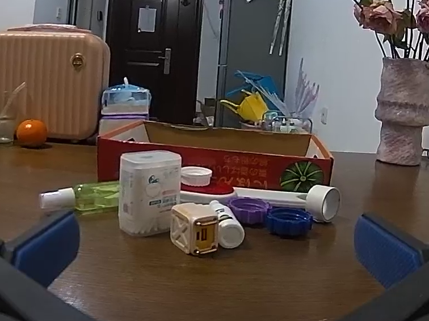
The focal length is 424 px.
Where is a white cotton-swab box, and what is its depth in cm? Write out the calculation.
Pixel: (149, 192)
Edges: (119, 192), (180, 195)
Span in the image = sqrt((180 - 119)^2 + (195 - 192)^2) = 61 px
Real span: about 6.4 cm
Distance from the camera = focal length * real span / span in the image = 424 * 6.4 / 61 = 44.5 cm
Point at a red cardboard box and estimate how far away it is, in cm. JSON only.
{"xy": [251, 161], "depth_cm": 55.0}
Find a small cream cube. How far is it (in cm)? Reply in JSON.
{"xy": [195, 229], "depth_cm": 37.9}
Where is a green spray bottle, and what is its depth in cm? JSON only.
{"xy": [84, 196], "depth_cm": 46.7}
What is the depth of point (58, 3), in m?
3.369
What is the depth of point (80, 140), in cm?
88.0
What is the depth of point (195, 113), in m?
5.095
